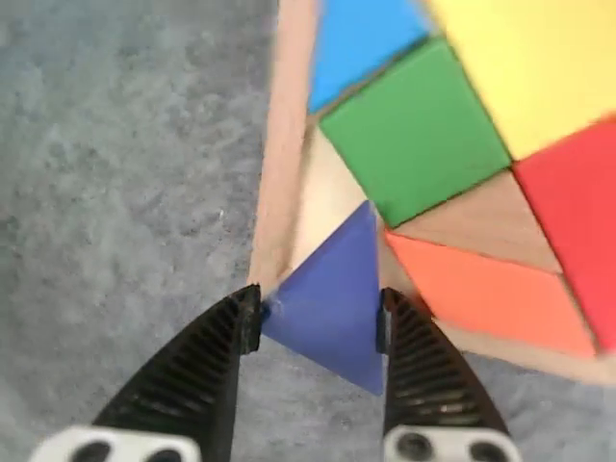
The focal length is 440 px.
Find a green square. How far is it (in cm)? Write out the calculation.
Pixel: (413, 135)
Endpoints: (349, 168), (478, 97)
Apparent size = sqrt((478 - 349)**2 + (168 - 97)**2) = 147 px
True size ~ 3.5 cm
Distance from the camera = focal length * true size / apparent size = 440 * 3.5 / 147 = 10.5 cm
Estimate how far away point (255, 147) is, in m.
0.127
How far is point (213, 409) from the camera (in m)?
0.083
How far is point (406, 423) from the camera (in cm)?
8.0
